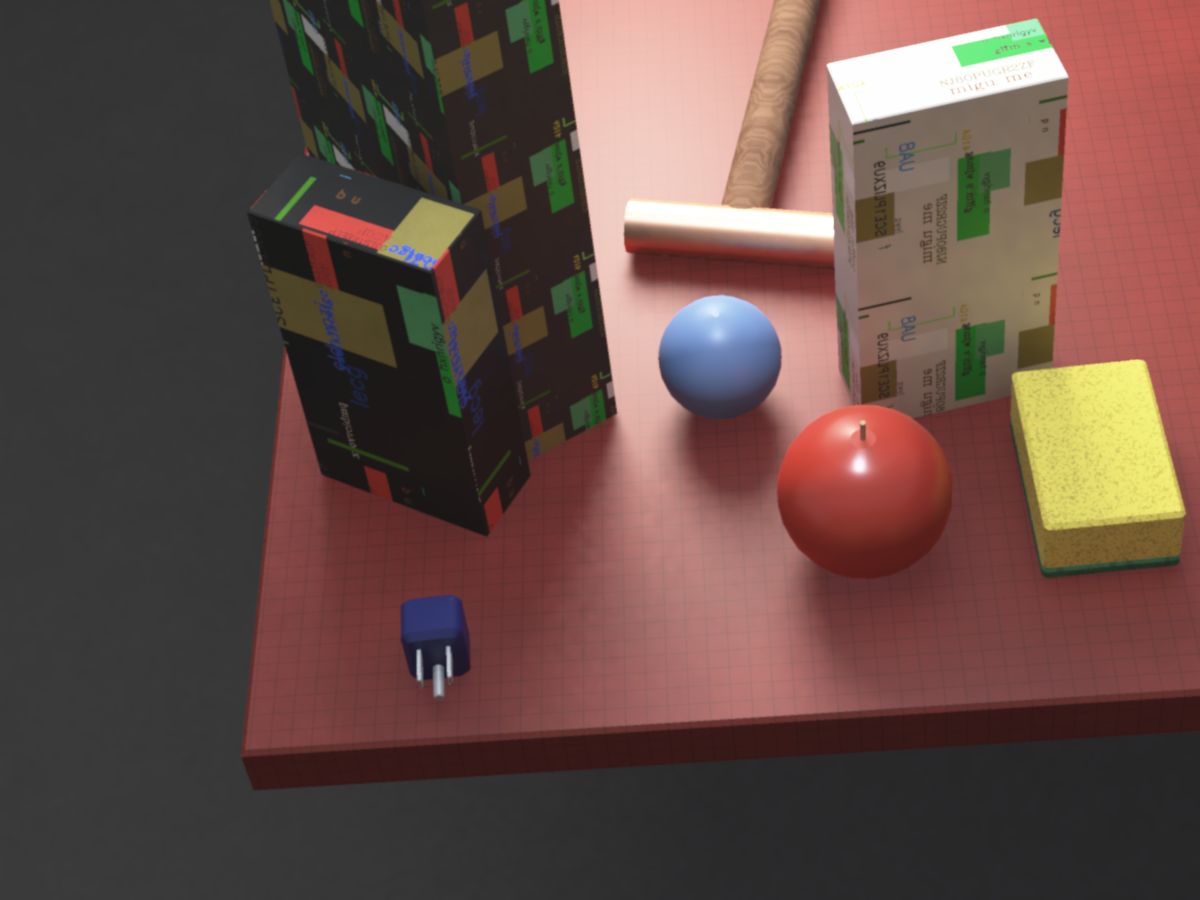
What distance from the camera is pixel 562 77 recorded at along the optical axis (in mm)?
996

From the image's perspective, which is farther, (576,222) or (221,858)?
(221,858)

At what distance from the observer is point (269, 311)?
8.226 ft

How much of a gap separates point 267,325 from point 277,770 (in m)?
1.476

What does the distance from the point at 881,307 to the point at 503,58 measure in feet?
0.693

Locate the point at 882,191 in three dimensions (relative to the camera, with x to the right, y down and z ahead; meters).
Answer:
(0.117, -0.107, 1.022)

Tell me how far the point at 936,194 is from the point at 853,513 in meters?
0.138

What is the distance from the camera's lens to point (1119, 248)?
1191mm

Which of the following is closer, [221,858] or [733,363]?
[733,363]

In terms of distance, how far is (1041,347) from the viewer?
1.114m

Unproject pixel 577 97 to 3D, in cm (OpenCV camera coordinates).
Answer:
(-1.2, -18.7, 130.4)

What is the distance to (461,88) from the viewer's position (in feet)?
3.183

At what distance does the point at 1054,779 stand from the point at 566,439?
102.6cm

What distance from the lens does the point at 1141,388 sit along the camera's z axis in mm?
1083

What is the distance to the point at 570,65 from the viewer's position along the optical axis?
132.2cm

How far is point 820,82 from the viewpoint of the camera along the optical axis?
4.242 ft

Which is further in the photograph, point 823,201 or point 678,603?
point 823,201

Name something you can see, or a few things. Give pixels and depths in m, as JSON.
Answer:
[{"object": "hammer", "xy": [749, 173], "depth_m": 1.215}, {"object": "box", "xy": [946, 216], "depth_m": 1.040}]
